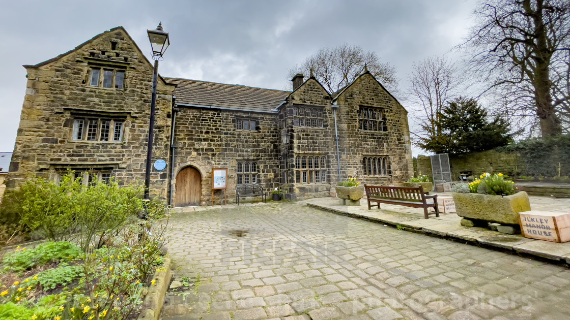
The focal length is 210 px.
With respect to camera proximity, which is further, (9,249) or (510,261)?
(9,249)

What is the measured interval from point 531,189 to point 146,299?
48.4ft

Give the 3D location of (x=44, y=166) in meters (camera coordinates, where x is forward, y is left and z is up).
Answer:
(8.90, 10.00, -0.29)

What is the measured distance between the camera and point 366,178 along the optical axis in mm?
15047

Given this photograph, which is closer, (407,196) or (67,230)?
(67,230)

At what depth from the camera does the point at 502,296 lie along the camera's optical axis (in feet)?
8.43

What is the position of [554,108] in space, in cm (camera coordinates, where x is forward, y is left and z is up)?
(1133, -1426, 270)

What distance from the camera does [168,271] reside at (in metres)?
3.19

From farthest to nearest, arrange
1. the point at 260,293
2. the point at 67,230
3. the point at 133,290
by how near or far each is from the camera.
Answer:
the point at 67,230 → the point at 260,293 → the point at 133,290

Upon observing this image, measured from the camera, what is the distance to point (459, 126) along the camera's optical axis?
16641 mm

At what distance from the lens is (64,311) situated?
192cm

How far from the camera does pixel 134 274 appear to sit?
2.56 metres

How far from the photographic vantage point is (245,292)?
2906 mm

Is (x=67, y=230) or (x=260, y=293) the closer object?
(x=260, y=293)

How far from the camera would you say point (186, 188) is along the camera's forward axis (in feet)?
39.7

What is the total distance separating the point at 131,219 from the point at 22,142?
848 cm

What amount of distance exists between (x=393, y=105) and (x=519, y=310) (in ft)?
54.5

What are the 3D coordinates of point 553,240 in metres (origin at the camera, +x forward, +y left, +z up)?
(3.84, -4.82, -1.45)

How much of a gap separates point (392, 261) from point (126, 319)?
3804 mm

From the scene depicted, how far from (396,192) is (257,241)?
195 inches

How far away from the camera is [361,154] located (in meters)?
15.1

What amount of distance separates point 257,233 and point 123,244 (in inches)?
138

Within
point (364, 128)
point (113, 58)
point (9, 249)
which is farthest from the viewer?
point (364, 128)
